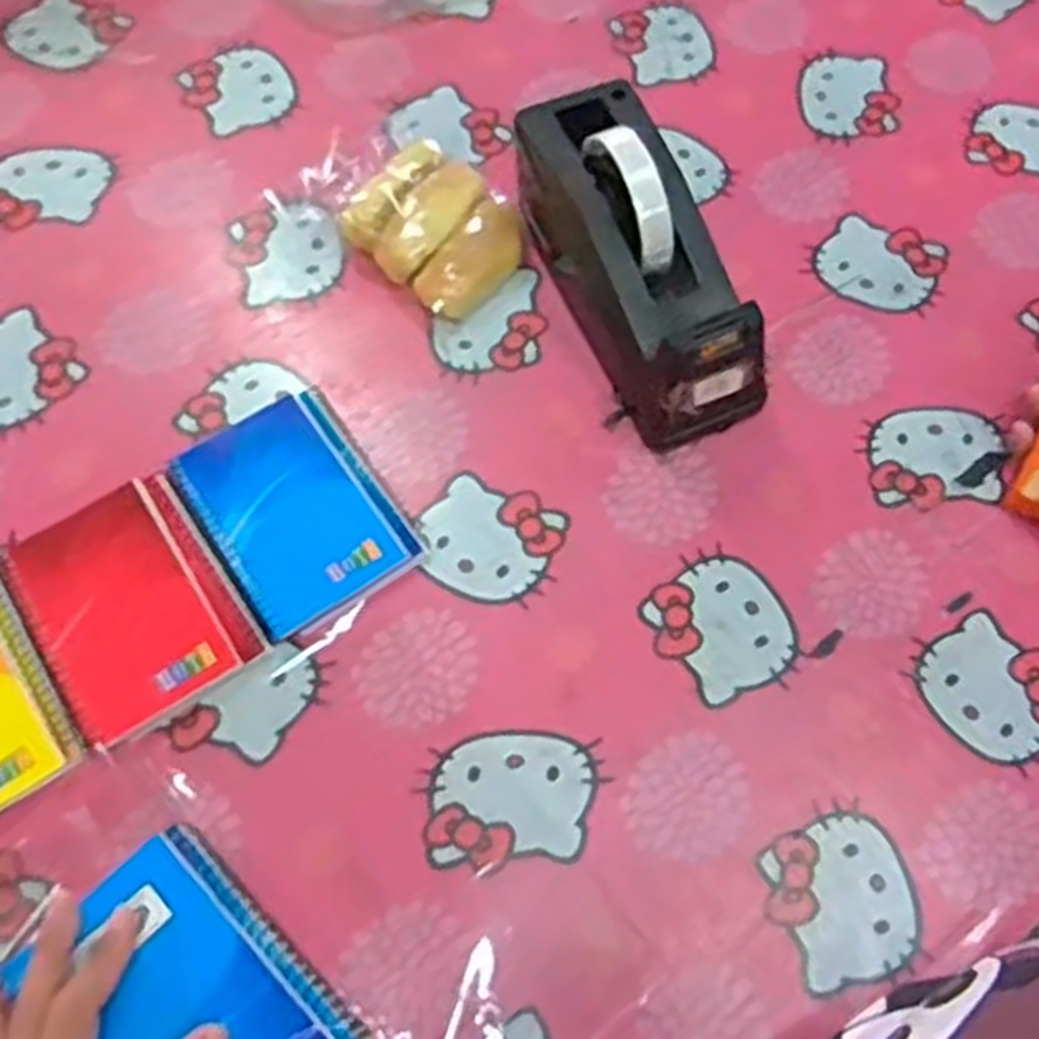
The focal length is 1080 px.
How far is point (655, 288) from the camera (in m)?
0.595
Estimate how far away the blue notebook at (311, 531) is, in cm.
60.7
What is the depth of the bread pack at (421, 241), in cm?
68.1
